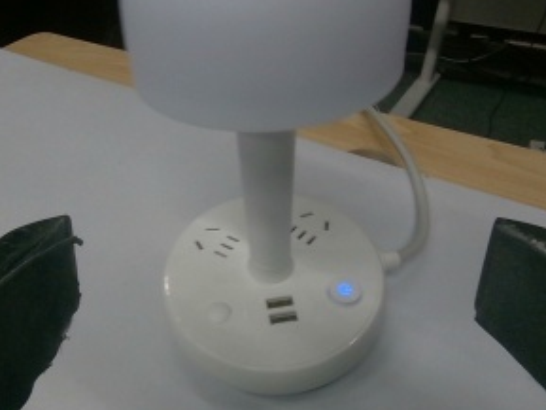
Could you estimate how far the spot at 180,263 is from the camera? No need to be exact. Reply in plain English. The depth of the spot at 180,263 is 9 in.
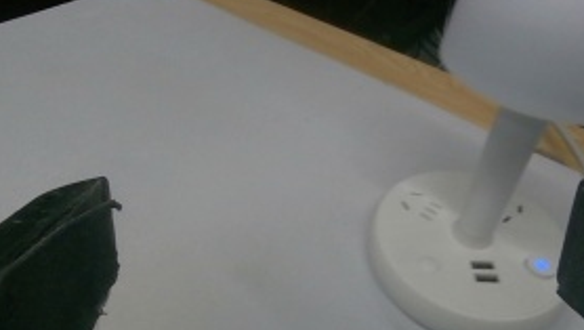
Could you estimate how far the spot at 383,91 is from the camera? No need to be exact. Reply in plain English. The depth of the spot at 383,91 is 17 in.
